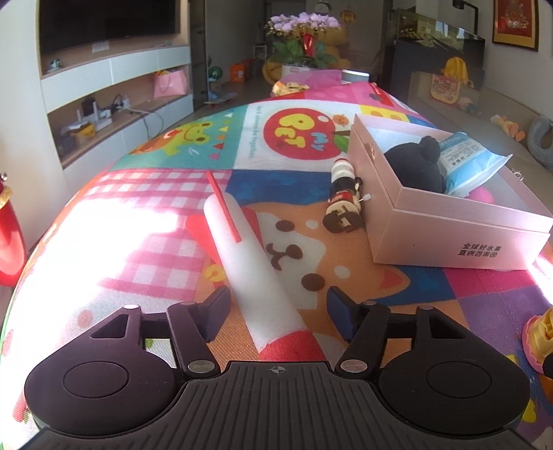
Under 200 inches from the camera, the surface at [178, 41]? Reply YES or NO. YES
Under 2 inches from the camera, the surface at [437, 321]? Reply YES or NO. NO
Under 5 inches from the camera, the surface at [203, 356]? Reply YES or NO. YES
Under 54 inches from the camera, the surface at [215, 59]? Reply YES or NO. NO
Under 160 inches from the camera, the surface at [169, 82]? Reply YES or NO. YES
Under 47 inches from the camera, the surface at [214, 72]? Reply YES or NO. NO
